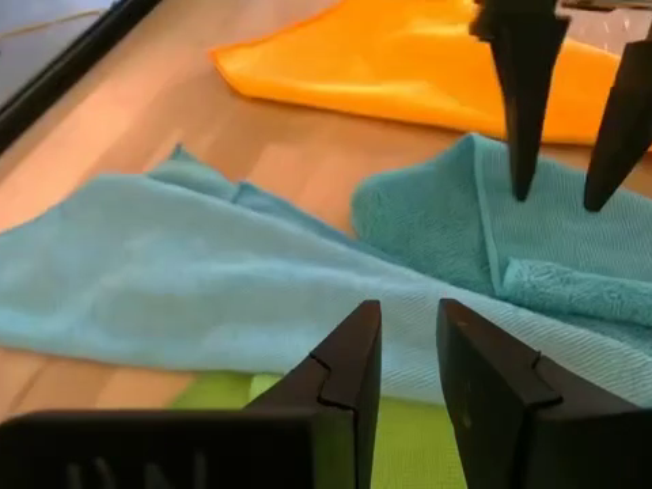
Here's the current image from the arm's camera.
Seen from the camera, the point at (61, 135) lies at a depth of 0.419 m.
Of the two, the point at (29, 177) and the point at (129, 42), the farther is the point at (129, 42).
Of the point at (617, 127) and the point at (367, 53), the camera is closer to the point at (617, 127).
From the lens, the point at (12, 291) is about 0.327 m away.
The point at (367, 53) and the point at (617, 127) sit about 0.253 m from each other.
